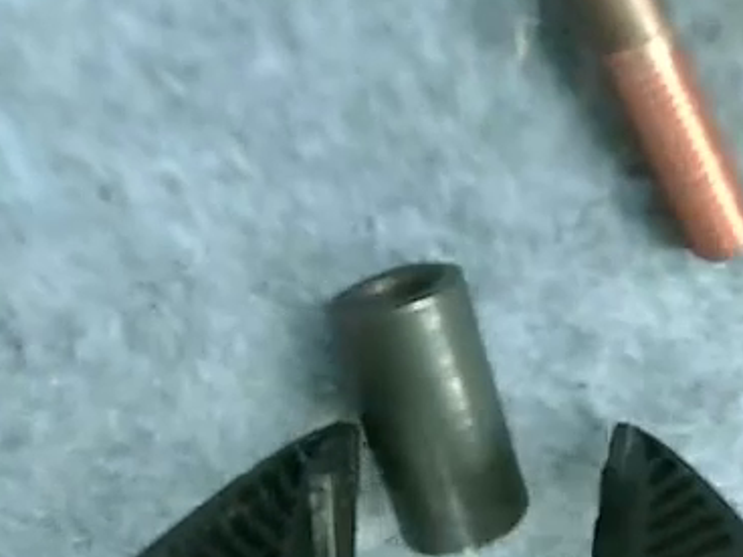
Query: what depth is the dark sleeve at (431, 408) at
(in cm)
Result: 10.8 centimeters
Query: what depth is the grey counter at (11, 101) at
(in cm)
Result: 11.4 centimeters
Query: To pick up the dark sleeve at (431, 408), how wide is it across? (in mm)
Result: 17 millimeters
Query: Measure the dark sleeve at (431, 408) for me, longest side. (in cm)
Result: 3.6 centimeters
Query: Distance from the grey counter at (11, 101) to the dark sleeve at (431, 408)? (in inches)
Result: 2.5 inches
